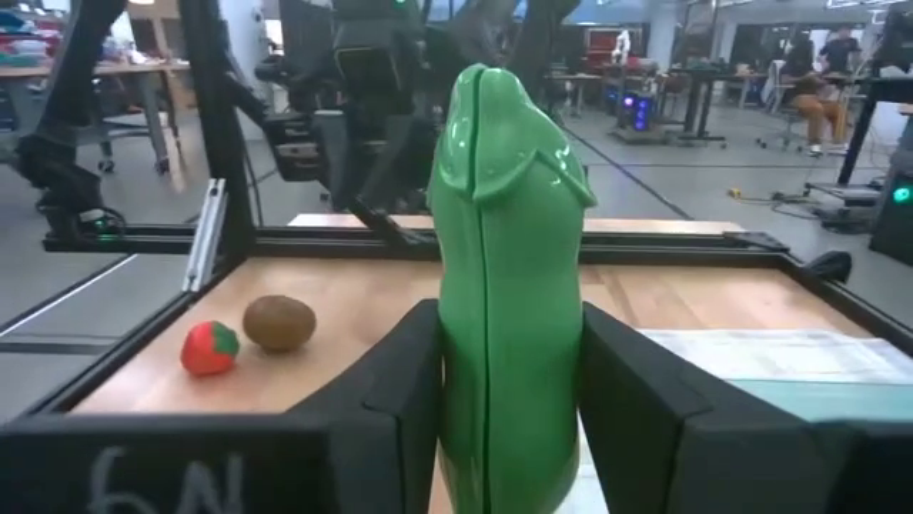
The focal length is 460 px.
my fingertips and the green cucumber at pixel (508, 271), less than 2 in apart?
Yep.
